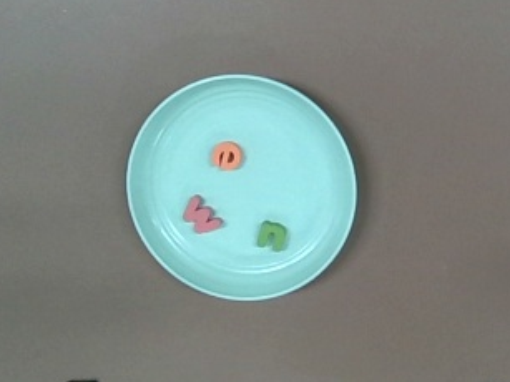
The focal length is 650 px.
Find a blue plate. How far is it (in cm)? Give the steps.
Position in the image: (284, 205)
Opposite edges: (159, 105), (323, 269)
Span in pixels = √((323 − 159)² + (269 − 105)²) = 232 px
Real span ≈ 19.7 cm
Depth = focal length × real span / span in pixels = 650 × 19.7 / 232 = 55.2 cm
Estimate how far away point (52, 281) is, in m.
0.605
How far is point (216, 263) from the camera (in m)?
0.579
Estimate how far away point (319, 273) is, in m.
0.555
